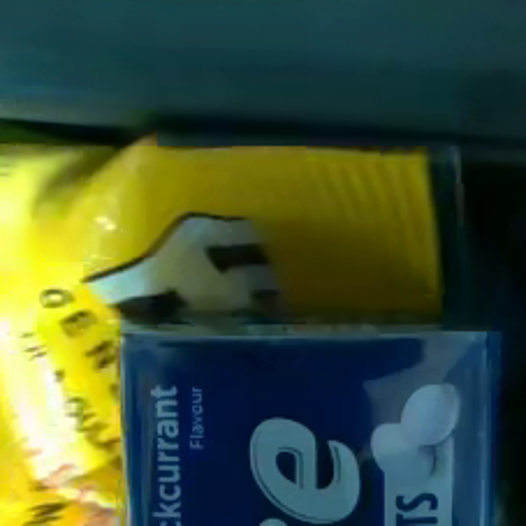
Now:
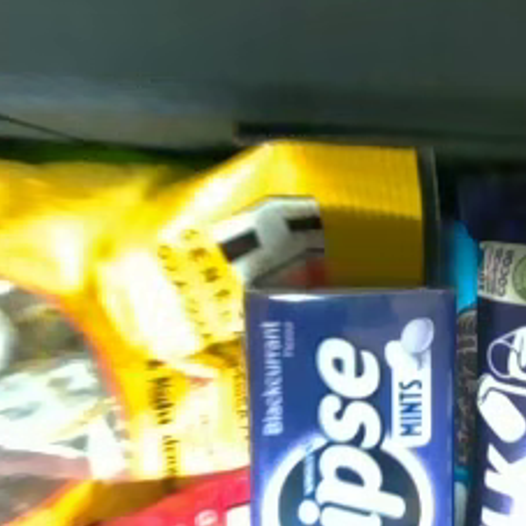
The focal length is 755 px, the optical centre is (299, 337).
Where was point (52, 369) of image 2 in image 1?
out of view
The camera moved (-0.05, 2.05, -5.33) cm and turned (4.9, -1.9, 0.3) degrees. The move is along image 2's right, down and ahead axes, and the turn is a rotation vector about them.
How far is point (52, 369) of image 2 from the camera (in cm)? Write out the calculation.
In image 1: out of view, so can't triangulate
Depth by eye: about 15.1 cm
